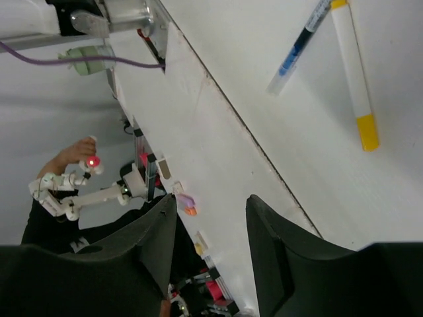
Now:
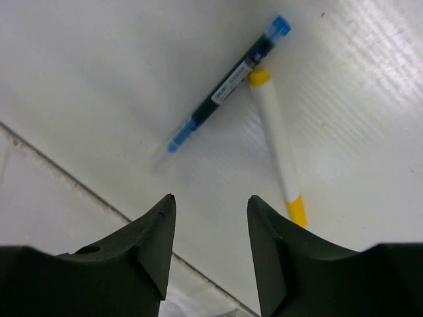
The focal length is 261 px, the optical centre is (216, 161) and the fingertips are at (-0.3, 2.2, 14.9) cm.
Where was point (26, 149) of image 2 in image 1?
[211, 80]
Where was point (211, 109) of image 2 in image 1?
[305, 36]
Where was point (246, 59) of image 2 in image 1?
out of view
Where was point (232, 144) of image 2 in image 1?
[321, 67]
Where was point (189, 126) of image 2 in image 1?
[292, 52]
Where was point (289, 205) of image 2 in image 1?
[357, 120]
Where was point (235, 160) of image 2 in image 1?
[322, 81]
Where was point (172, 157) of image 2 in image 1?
[282, 80]
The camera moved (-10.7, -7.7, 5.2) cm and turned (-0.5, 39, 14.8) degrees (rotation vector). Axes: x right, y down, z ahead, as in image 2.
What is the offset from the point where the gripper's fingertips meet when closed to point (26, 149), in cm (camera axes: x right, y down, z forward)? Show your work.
Same point in image 1: (211, 80)
Lens distortion: small
With the camera's turn undone = (211, 80) rotated by (0.5, -39, -14.8) degrees = (-35, 83)
Shift in y = 83 - 149 = -66 px
Pixels from centre = 83 - 161 = -78 px
Depth = (focal length * move down - pixels from centre * move ahead) / shift = (261 * (-7.7) - (-78) * 5.2) / (-66) = (-2009.7 - (-405.6)) / (-66) = -1604.1 / (-66) = 24.3 cm
Right of the camera: about -18.0 cm
Down from the camera: about -1.1 cm
From the fingertips = (right, down, depth) - fingertips = (-18.0, -1.1, 24.3) - (-0.3, 2.2, 14.9) = (-17.7, -3.3, 9.4) cm
Between the fingers? no
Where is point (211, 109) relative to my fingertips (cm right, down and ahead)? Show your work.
Same point in image 1: (305, 36)
Lens distortion: small
With the camera's turn undone = (305, 36) rotated by (0.5, -39, -14.8) degrees = (83, 32)
Shift in x = 83 - 211 = -128 px
Pixels from centre = 83 - 216 = -133 px
Depth = (focal length * move right - pixels from centre * move ahead) / shift = (261 * (-10.7) - (-133) * 5.2) / (-128) = (-2792.7 - (-691.6)) / (-128) = -2101.1 / (-128) = 16.4 cm
Right of the camera = (x - centre x) * depth / focal length = (211 - 216) * 16.4 / 261 = -0.3 cm
Down from the camera = (y - centre y) * depth / focal length = (109 - 161) * 16.4 / 261 = -3.3 cm
From the fingertips = (right, down, depth) - fingertips = (-0.3, -3.3, 16.4) - (-0.3, 2.2, 14.9) = (0.0, -5.5, 1.5) cm
Between the fingers? no
